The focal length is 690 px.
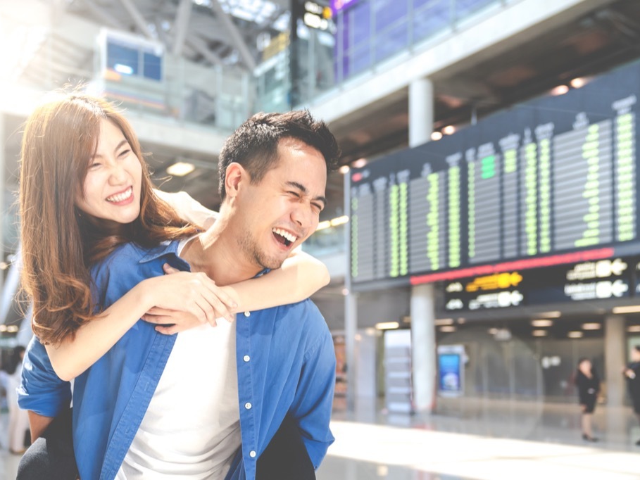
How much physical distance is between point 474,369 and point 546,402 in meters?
1.51

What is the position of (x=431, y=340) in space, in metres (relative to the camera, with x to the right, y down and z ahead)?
(1.60, 1.45, 9.98)

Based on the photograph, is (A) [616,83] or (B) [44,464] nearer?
(B) [44,464]

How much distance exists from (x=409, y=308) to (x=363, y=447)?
10.5 ft

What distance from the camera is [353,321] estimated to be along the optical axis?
410 inches

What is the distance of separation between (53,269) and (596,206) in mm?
6668

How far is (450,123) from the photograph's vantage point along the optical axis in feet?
33.3

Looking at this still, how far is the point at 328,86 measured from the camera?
36.0ft

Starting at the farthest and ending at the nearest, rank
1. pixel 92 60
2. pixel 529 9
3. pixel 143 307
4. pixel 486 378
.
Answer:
1. pixel 486 378
2. pixel 92 60
3. pixel 529 9
4. pixel 143 307

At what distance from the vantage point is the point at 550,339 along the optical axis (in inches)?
465

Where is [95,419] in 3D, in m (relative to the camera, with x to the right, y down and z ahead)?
(-0.44, 0.35, 1.36)

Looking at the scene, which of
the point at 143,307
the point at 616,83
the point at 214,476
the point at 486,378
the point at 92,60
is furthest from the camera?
the point at 486,378

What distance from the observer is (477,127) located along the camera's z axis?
28.3 ft

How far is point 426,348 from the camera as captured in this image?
9.95m

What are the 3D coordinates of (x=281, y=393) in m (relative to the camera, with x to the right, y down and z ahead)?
(-0.08, 0.32, 1.46)

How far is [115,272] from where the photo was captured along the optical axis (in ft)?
4.54

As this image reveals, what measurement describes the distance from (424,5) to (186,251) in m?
8.54

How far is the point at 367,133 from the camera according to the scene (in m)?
11.5

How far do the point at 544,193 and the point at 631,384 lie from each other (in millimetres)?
2727

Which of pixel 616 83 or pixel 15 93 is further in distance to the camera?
pixel 15 93

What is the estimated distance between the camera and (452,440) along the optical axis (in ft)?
25.2

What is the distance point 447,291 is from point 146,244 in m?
8.12

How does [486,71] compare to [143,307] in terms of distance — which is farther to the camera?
[486,71]
